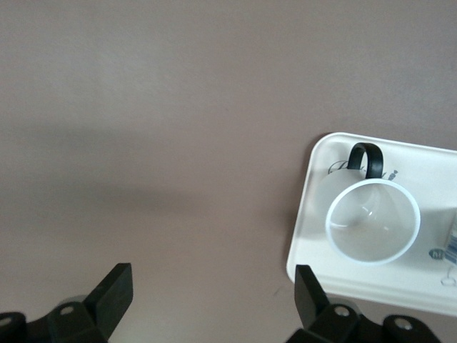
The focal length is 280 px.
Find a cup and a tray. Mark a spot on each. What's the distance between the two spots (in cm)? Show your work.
Cup: at (373, 223), depth ≈ 35.7 cm
Tray: at (305, 214), depth ≈ 36.9 cm
Offset in the image plane ≈ 8.5 cm
Depth offset = 36.9 - 35.7 = 1.2 cm
Total distance = √(offset in the image plane² + depth offset²) = √(8.5² + 1.2²) = 8.6 cm
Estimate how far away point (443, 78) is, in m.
0.330
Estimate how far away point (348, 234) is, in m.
0.356
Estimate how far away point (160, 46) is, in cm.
34.6
